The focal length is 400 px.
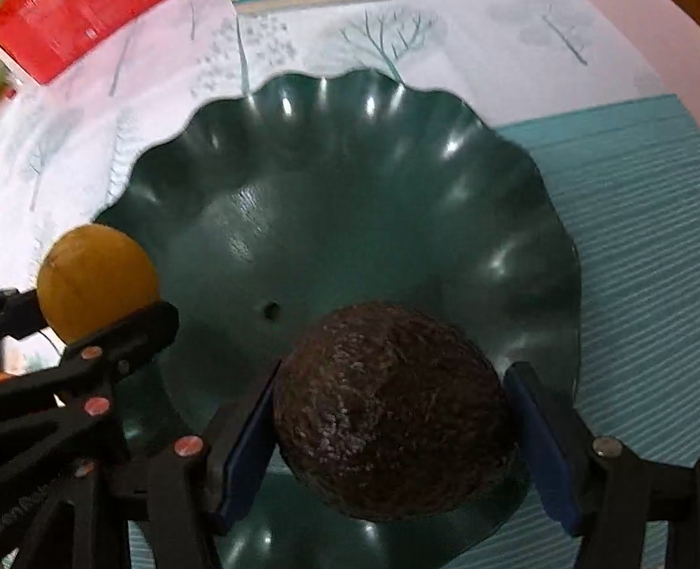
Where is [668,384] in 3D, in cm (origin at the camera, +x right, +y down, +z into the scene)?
(13.1, 4.5, 12.2)

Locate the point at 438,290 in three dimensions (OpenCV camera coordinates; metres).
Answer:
(0.034, 0.002, 0.151)

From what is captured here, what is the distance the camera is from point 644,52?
0.179 m

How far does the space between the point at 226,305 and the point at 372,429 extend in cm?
11.2

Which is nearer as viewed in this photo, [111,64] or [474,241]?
[474,241]

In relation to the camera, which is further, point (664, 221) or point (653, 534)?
point (664, 221)

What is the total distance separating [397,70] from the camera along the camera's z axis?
20.8cm

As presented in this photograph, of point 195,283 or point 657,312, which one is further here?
point 195,283

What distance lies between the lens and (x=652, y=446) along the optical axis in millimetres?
116

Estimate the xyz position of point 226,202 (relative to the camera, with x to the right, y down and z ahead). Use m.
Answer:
(-0.063, -0.040, 0.192)

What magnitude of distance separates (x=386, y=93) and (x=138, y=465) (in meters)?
0.176

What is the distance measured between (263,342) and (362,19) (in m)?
0.227

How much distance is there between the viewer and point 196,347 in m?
0.170

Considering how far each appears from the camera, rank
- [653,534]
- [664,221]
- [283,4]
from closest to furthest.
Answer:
[653,534] < [664,221] < [283,4]

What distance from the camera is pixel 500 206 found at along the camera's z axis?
0.144m

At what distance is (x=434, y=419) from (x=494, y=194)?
0.099m

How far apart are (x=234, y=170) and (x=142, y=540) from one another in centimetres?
19.9

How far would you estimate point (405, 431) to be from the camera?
8.1cm

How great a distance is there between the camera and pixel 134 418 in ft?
0.519

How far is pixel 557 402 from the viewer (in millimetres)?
86

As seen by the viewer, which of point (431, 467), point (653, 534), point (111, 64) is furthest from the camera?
point (111, 64)

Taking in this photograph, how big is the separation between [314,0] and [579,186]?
23.9 cm

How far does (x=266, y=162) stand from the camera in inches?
7.53
